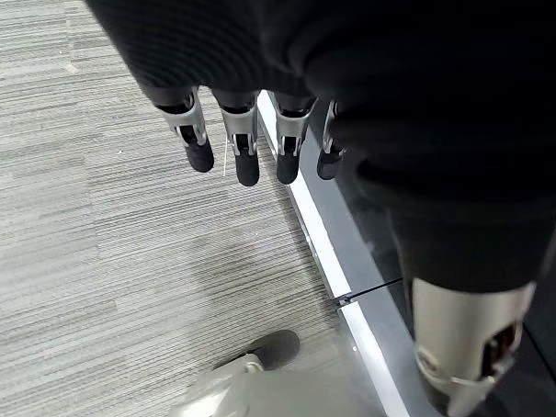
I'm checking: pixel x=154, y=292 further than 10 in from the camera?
Yes.
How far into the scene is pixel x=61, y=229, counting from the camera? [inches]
22.8 in.
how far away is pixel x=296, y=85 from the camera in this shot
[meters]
0.080 m.
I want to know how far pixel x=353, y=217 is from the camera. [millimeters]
532 mm.
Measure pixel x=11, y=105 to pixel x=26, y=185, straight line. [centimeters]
21.7 cm.
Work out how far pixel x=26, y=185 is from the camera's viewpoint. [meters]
0.600 m.
